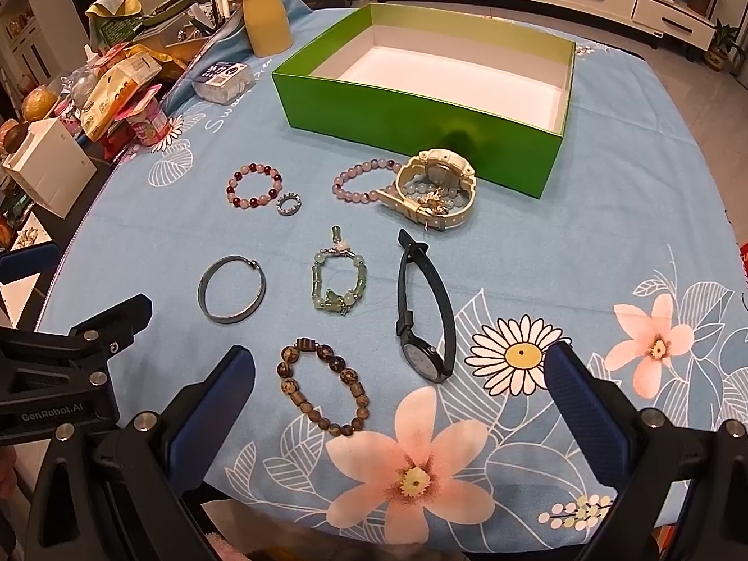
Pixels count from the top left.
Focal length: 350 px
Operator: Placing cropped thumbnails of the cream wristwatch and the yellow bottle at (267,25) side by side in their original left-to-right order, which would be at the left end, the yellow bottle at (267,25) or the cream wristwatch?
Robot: the yellow bottle
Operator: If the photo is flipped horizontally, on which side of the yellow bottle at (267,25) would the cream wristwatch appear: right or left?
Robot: left
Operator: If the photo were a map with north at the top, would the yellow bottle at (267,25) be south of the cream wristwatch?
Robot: no
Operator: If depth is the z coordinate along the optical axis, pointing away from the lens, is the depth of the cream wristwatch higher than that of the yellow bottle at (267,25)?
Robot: no
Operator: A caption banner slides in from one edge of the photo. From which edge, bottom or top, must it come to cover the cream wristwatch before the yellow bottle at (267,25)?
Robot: bottom
